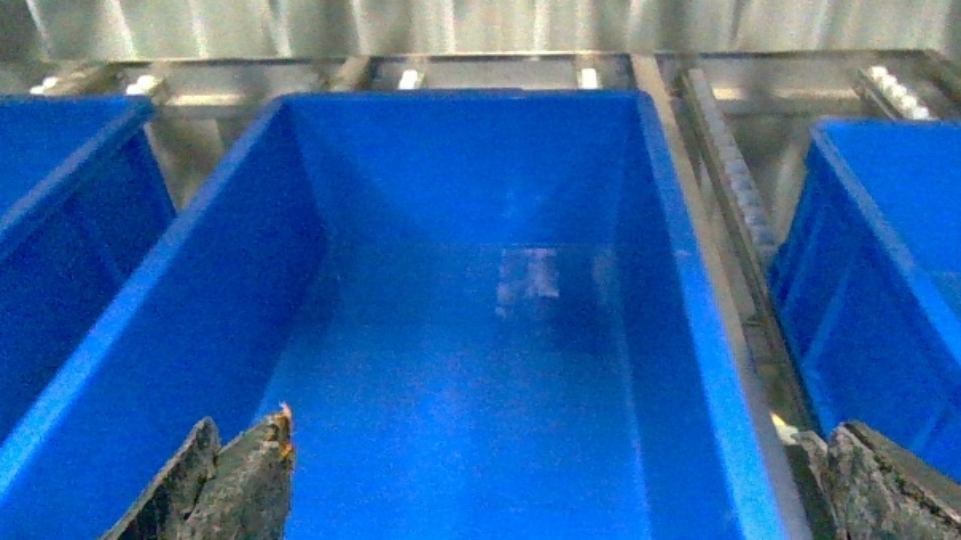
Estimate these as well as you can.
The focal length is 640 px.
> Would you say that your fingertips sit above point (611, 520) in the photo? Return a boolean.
True
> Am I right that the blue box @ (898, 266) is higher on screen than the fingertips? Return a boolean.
True
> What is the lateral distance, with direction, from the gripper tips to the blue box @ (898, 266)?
Right 9.8 inches
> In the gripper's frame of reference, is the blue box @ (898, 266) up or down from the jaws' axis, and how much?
Down 4.9 inches
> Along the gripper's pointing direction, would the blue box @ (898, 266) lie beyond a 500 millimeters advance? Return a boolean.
False
